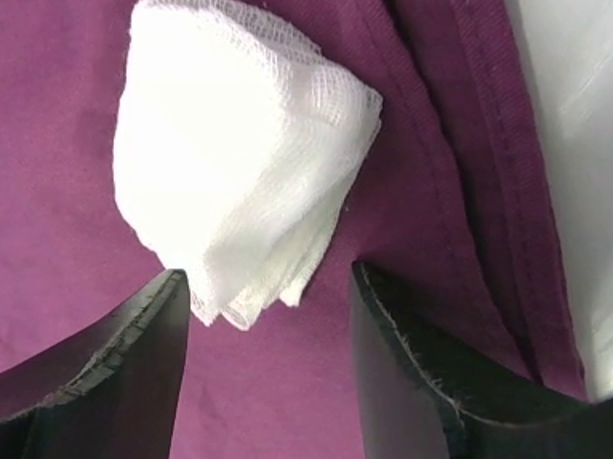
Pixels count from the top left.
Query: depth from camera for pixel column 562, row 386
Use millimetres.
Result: 131 mm
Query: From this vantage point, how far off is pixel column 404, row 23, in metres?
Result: 0.103 m
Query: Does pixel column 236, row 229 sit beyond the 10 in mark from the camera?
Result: no
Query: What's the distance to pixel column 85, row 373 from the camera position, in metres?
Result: 0.086 m
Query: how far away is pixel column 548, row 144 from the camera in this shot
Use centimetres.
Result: 10.7 cm
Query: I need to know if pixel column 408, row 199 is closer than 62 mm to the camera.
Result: no
